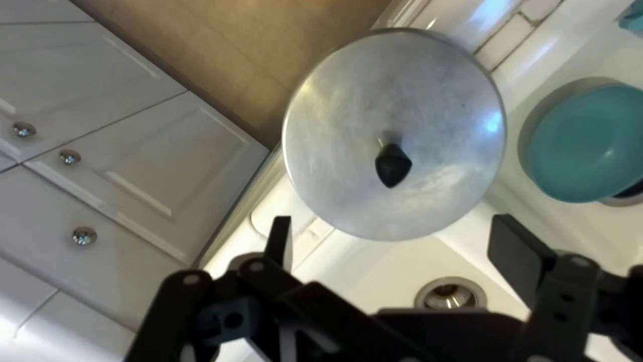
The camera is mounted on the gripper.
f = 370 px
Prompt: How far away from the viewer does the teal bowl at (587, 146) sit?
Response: 449 mm

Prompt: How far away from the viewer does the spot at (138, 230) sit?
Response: 597 mm

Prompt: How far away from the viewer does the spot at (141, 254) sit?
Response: 570 mm

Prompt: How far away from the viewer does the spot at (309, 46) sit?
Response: 1122 mm

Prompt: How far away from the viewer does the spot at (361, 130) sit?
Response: 230 mm

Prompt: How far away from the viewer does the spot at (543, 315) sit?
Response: 85 mm

